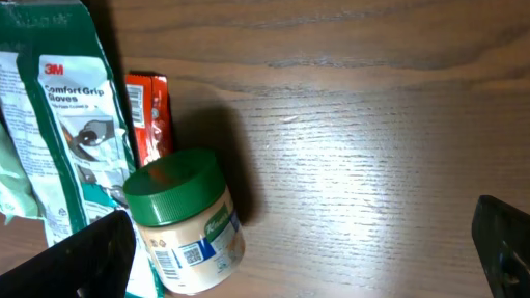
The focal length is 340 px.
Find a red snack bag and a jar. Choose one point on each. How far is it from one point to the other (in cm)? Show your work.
Red snack bag: pixel (146, 85), depth ≈ 25.2 cm
Jar: pixel (176, 190), depth ≈ 21.1 cm
Difference across the image ≈ 7.8 cm
Depth difference = 25.2 − 21.1 = 4.1 cm
Distance = √(difference across the image² + depth difference²) = √(7.8² + 4.1²) = 8.8 cm
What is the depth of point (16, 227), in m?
0.376
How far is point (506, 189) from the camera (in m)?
0.212
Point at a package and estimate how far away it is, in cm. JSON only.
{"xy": [47, 65], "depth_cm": 25.8}
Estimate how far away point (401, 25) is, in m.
0.193
